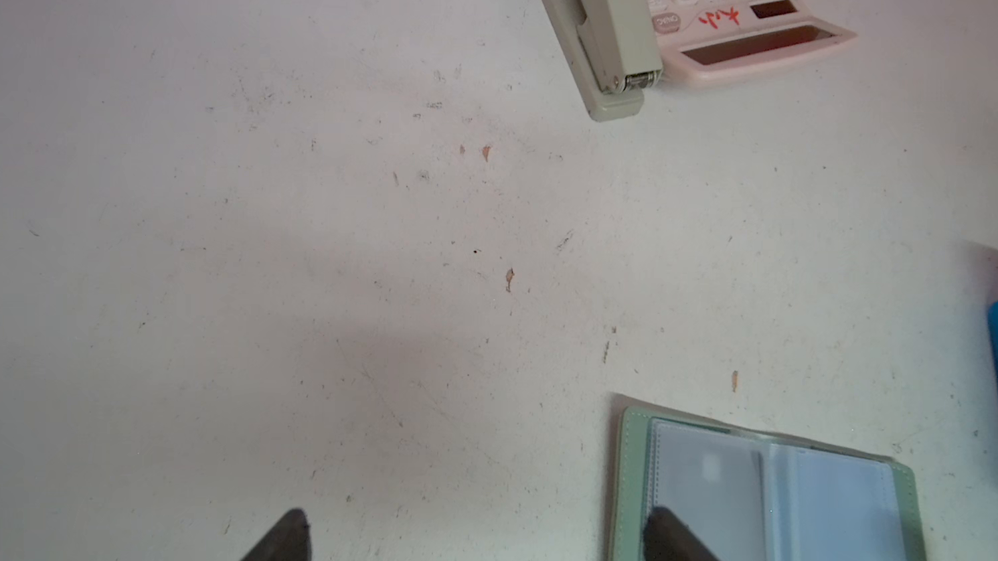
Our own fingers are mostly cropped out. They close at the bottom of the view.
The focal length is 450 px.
<question>What move in the plane normal to the approach direction makes the tool tip face the calculator located at (735,27) head-on? Write numbers in words.</question>
<answer>Right: six inches, then up: four inches</answer>
<question>Along the approach axis only, how far from the fingertips to the calculator located at (735,27)? Write numbers in words.</question>
<answer>Nine inches</answer>
